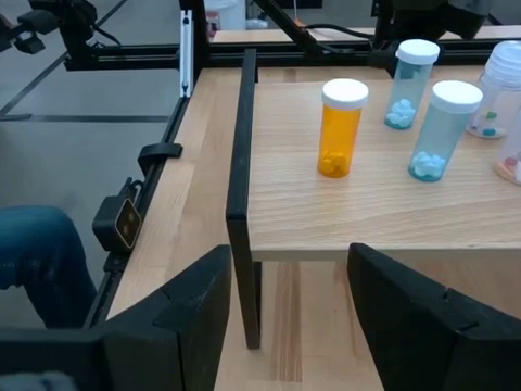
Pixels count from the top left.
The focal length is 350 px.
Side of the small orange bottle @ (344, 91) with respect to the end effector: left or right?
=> To reach the small orange bottle @ (344, 91), the hand has to go right.
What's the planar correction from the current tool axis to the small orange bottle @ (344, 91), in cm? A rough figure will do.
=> The in-plane displacement from the gripper axis to the small orange bottle @ (344, 91) amounts to 4 centimeters right and 4 centimeters up.
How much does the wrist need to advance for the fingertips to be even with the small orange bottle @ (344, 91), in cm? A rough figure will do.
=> The forward distance from the fingertips along the gripper's axis to the small orange bottle @ (344, 91) is 12 centimeters.
